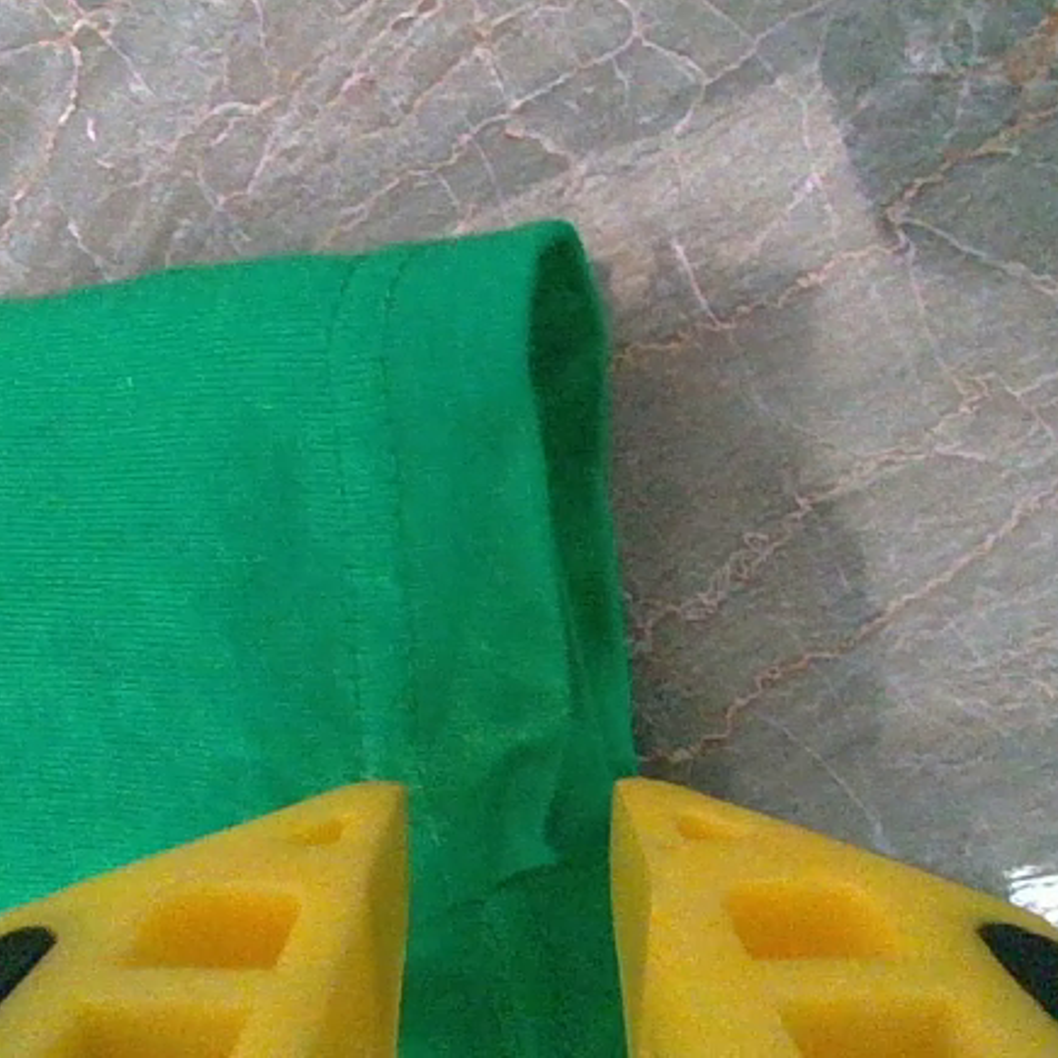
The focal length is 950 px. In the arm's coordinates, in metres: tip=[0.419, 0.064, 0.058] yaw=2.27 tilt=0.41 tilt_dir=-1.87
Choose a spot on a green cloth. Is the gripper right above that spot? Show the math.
Green cloth: pixel (103, 572)
Where the gripper would land: (526, 790)
Error right in the image ≈ -0.049 m
Error up in the image ≈ 0.021 m
Image right, in the arm's axes = (cos(yaw), sin(yaw)) = (cos(2.27), sin(2.27)) = (-0.644, 0.765)
Image up, in the arm's axes = (-sin(yaw), cos(yaw)) = (-0.765, -0.644)
Move = error right × image right + error up × image up = -0.049 × (-0.644, 0.765) + 0.021 × (-0.765, -0.644) = (0.015, -0.051) m
Goal = tip + move = (0.419, 0.064) + (0.015, -0.051) = (0.434, 0.013) m
Length of the move = √(0.015² + (-0.051)²) = 0.053 m
Lined up (within 0.02 m)? 0.053 ≥ 0.02, so no
